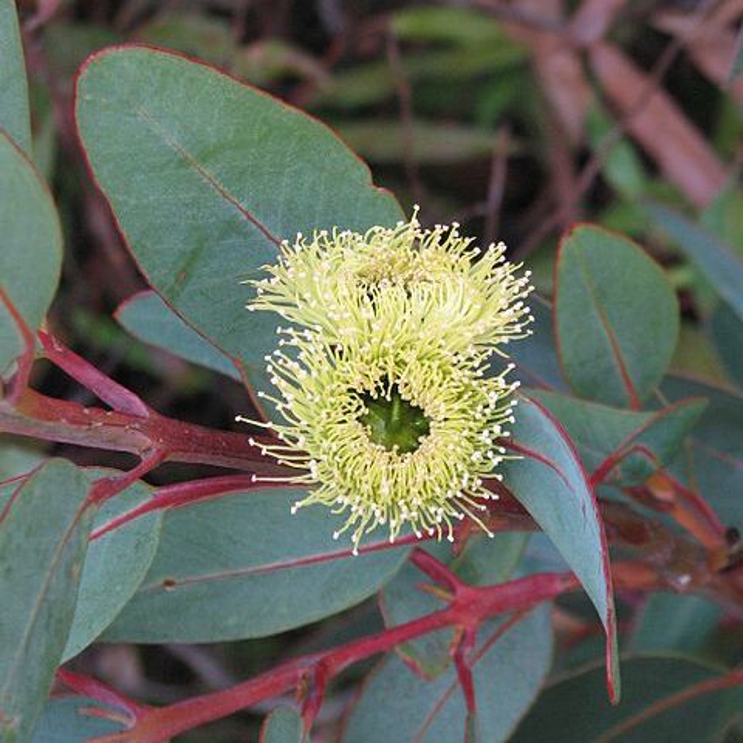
depth to the red stem seen at column 180, row 497: 28.6 centimetres
real distance the cluster of blossoms seen at column 393, row 373 to the green oval leaf seen at column 212, row 186: 4.6 centimetres
line length the flower center disc seen at column 395, row 423 to the eucalyptus leaf seen at column 612, row 316: 7.3 centimetres
